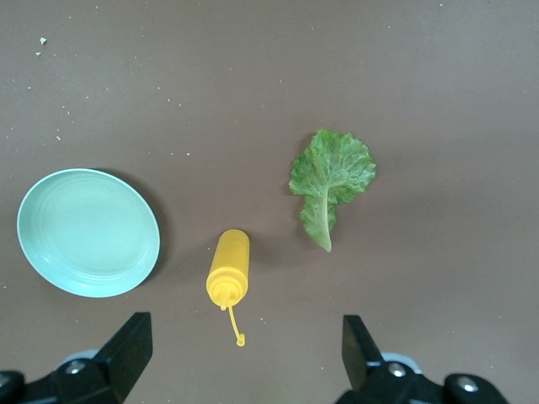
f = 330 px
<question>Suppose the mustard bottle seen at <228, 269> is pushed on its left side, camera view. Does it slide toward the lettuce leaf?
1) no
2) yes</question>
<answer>2)</answer>
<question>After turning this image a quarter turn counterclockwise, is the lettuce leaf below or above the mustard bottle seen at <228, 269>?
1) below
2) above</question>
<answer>2)</answer>
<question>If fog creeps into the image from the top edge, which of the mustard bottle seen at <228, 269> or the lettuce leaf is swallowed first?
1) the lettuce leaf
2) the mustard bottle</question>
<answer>1)</answer>
